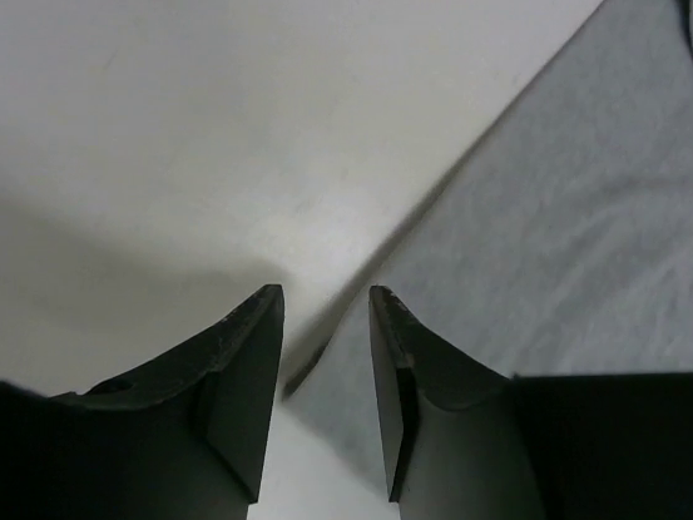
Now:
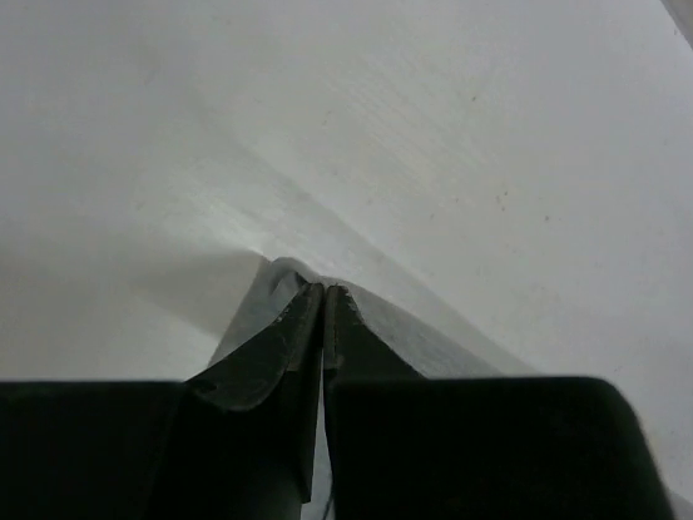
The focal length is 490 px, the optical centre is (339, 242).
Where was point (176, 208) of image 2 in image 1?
[136, 226]
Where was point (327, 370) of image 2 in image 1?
on the gripper
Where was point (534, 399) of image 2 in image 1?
on the gripper
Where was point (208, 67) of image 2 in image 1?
[173, 50]
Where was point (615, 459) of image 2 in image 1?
on the gripper
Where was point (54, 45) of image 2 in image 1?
out of view
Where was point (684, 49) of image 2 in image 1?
out of view
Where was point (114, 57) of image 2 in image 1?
[51, 40]
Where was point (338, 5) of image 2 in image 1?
out of view
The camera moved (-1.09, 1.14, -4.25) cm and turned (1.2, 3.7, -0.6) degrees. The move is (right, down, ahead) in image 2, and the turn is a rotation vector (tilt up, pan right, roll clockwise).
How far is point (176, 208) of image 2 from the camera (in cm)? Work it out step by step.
In image 1: (136, 226)
Lens distortion: small
With the camera's turn undone = (136, 226) rotated by (-1.2, -3.7, 0.6) degrees = (98, 234)
Disparity in x = 98 - 176 = -78 px
Pixels from centre = 98 - 339 = -241 px
Depth = (focal length · move right - pixels from centre · move ahead) / disparity = (490 · (-1.09) - (-241) · (-4.25)) / (-78) = (-534.1 - 1024.25) / (-78) = -1558.35 / (-78) = 20.0 cm
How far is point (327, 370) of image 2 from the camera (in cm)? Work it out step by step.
In image 1: it moves with the camera, so can't triangulate
Depth by eye ≈ 8.5 cm
